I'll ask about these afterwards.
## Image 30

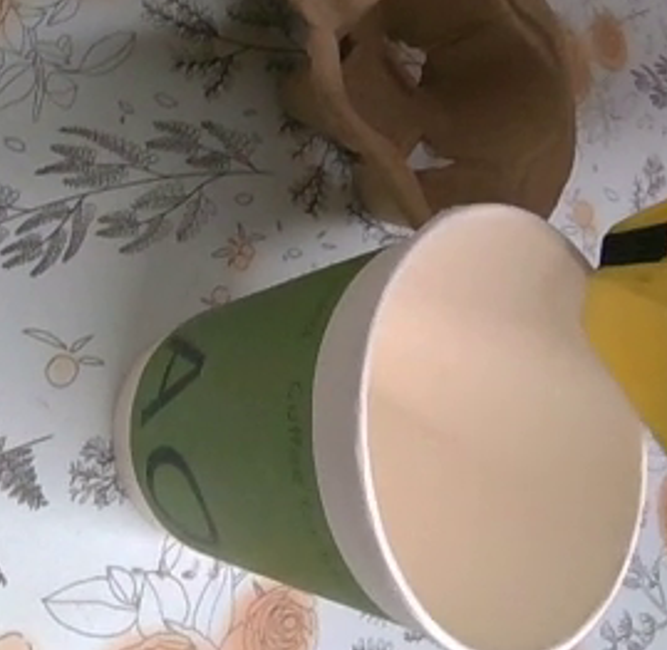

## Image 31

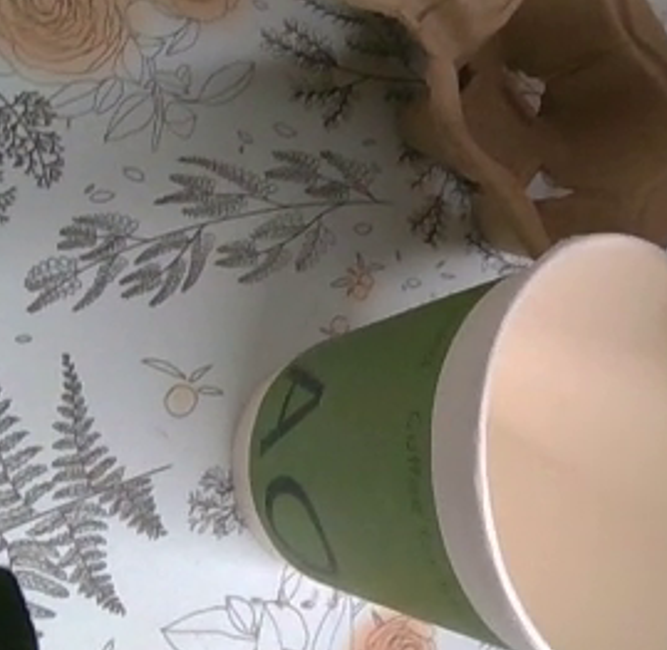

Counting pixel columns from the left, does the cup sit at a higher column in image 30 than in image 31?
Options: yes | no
no
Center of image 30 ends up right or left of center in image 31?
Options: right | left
right
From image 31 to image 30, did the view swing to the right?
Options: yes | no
yes
